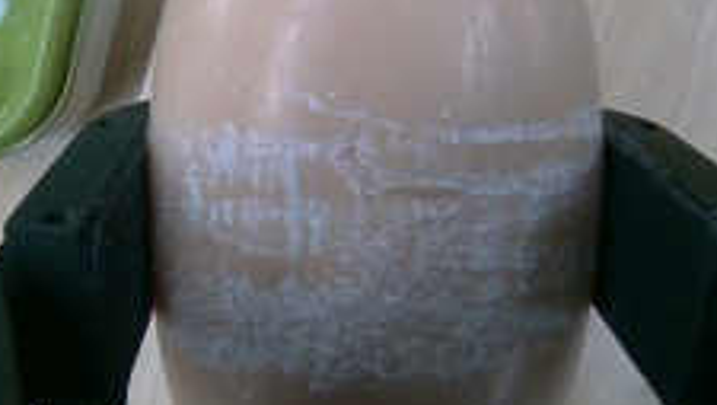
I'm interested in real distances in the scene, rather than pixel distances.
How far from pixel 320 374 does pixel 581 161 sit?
35mm

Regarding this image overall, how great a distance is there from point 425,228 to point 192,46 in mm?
29

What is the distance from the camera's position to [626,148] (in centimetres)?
8.1

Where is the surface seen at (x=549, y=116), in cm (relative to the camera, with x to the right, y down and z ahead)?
(1.9, -0.9, 7.2)

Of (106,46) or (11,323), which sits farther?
(106,46)

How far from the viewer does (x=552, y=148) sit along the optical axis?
0.072 meters

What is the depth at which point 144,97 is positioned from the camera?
160 mm

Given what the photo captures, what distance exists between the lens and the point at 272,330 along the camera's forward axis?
7.0 cm

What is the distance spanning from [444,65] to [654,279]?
0.032 m

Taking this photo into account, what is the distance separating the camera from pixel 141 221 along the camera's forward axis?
0.250 feet

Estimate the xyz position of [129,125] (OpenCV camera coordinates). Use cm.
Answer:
(-2.8, -0.9, 8.3)

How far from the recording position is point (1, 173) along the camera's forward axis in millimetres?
163

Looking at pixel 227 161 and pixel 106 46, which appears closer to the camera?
pixel 227 161

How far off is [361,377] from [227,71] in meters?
0.034

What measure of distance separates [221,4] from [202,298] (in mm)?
30

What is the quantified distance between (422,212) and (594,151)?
0.075 ft

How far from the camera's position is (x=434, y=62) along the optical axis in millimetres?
66

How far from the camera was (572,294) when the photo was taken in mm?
80

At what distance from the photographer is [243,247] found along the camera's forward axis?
68 mm

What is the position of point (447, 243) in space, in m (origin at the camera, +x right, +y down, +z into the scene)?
(0.009, 0.004, 0.070)
